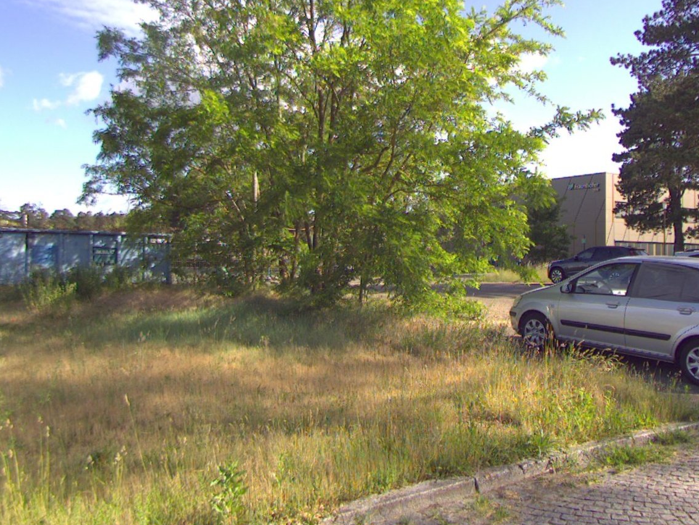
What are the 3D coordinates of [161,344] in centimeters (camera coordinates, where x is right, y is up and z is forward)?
(-264, -110, 862)

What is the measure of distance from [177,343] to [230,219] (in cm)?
675

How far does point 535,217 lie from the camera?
2127 inches

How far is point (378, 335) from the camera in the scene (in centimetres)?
944

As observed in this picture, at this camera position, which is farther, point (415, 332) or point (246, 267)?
point (246, 267)

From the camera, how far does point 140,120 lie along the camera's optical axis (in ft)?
43.6

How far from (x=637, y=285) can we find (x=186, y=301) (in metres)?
7.90

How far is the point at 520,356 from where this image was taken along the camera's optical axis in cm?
752

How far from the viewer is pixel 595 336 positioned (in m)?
8.42

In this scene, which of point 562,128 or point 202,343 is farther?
point 562,128

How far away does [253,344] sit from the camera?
8756mm

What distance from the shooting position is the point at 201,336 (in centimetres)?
925

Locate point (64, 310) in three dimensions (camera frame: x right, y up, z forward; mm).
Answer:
(-5279, -857, 11379)

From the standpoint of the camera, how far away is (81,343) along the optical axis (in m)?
8.80

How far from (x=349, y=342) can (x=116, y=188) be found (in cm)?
700

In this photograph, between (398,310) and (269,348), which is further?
(398,310)

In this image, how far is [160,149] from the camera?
45.1 ft

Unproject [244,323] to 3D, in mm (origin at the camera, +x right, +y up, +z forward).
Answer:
(-1729, -961, 10056)

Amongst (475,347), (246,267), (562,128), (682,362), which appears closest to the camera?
(682,362)

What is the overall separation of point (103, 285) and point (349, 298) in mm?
6190

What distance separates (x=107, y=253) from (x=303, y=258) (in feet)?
29.6

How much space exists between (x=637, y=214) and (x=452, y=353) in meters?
48.1

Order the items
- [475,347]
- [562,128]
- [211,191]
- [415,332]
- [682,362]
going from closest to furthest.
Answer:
1. [682,362]
2. [475,347]
3. [415,332]
4. [562,128]
5. [211,191]
